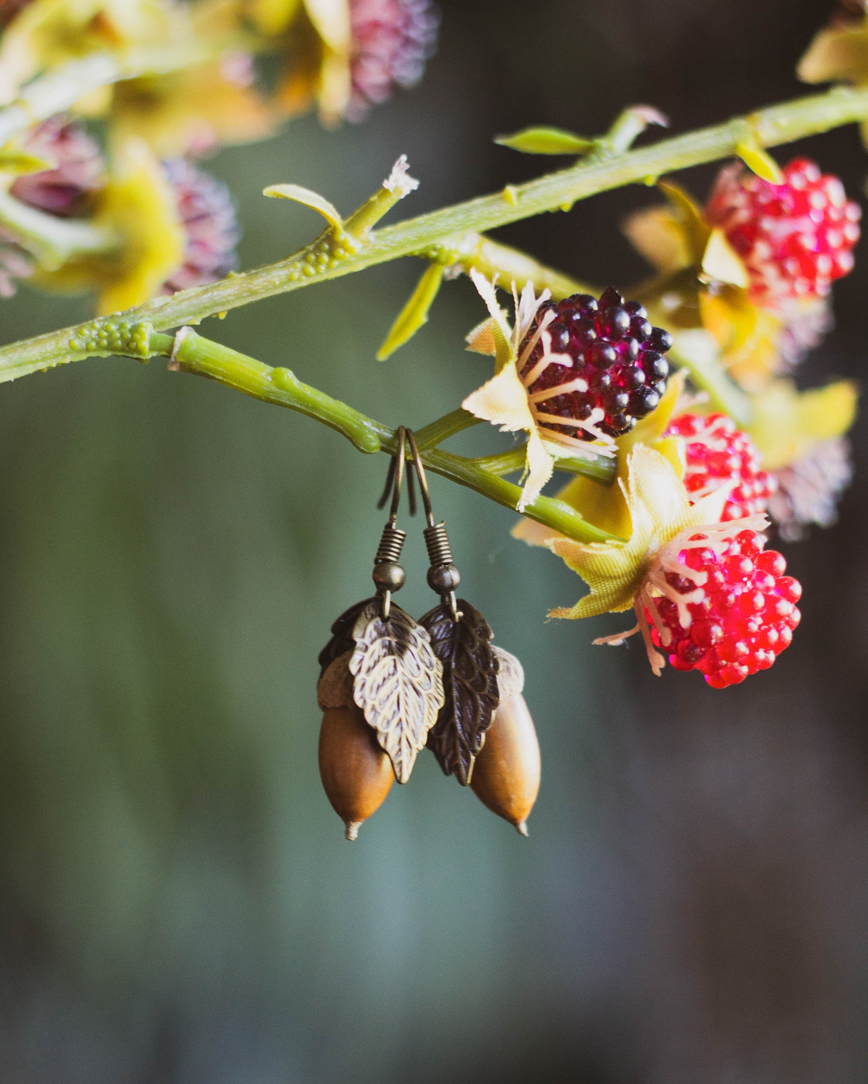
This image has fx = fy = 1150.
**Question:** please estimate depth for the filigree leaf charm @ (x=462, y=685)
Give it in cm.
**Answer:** about 11.6 centimeters

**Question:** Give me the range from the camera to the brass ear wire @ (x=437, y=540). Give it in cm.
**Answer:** about 11.9 centimeters

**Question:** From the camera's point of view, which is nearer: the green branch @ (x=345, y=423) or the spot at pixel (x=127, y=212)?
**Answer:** the green branch @ (x=345, y=423)

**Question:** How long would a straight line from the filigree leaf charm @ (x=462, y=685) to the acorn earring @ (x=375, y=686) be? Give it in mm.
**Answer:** about 11 millimeters

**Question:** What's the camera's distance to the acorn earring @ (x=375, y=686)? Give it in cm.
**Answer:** about 10.9 centimeters

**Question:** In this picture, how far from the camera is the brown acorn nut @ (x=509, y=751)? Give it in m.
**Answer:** about 0.114 meters

